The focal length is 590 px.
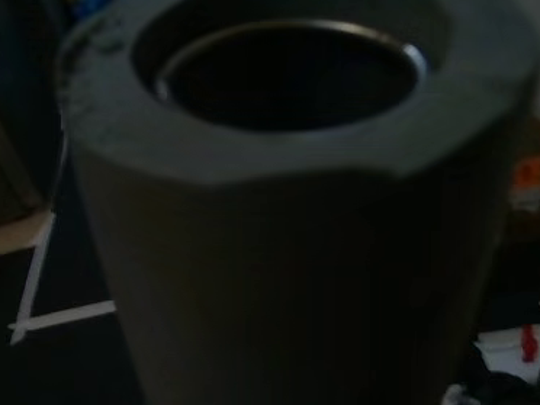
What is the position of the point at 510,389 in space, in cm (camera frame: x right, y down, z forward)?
(29.1, 22.8, 72.3)

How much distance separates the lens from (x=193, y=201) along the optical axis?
41 mm

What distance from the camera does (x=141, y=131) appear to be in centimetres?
4.3

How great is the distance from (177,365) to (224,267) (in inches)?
0.54

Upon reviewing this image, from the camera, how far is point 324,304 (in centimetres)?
4.6

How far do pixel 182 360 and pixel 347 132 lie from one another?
24 mm

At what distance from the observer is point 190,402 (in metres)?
0.054

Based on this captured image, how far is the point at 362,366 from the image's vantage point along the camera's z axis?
0.050 metres

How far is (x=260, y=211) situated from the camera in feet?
0.136

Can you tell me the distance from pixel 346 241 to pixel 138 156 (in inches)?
0.64

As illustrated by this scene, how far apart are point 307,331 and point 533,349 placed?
0.904 m

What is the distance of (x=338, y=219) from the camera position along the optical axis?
0.140 ft

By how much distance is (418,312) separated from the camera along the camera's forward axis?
5.0 cm

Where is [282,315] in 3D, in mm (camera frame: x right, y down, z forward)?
(1, 9, 46)

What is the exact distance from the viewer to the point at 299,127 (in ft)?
0.204

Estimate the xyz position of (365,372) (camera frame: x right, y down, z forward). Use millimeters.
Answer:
(8, 15, 51)

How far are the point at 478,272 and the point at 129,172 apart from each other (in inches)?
1.24
